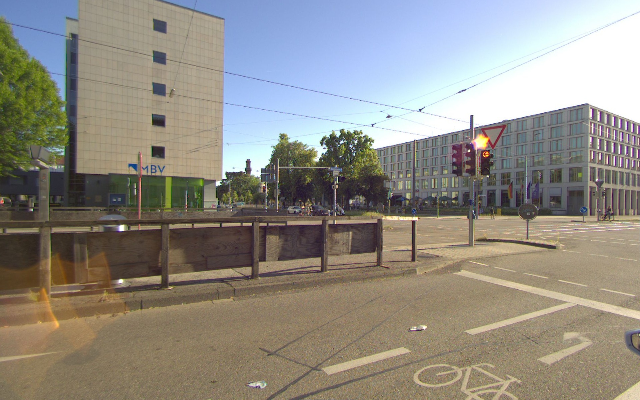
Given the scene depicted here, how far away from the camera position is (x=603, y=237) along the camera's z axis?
1464 centimetres

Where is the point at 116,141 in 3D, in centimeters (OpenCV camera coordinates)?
(-2118, -607, 3384)

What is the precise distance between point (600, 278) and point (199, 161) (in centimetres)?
3747

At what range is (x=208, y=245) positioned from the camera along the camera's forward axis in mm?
5383

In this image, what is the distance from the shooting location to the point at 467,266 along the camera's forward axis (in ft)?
25.3

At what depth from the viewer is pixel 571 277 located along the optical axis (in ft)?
22.2

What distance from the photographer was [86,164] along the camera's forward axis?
32.6 meters

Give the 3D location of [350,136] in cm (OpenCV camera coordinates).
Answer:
(559, -1274, 6622)

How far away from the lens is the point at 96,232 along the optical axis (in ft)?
15.2

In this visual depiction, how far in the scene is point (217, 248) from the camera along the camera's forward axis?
18.0ft

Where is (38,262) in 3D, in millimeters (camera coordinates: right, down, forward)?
(-3684, 748, 4264)

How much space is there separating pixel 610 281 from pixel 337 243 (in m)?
5.46

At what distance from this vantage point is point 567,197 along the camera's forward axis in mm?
72403

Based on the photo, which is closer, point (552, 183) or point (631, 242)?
point (631, 242)

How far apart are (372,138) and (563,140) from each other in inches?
1719

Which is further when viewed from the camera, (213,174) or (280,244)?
(213,174)

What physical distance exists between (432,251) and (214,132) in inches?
1359

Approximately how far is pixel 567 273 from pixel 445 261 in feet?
8.24

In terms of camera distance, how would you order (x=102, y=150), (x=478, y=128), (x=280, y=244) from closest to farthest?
(x=280, y=244) → (x=478, y=128) → (x=102, y=150)

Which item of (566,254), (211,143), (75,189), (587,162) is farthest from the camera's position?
(587,162)

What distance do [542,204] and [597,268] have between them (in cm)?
8217

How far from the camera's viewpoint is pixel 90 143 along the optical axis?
107ft

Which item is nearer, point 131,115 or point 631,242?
point 631,242
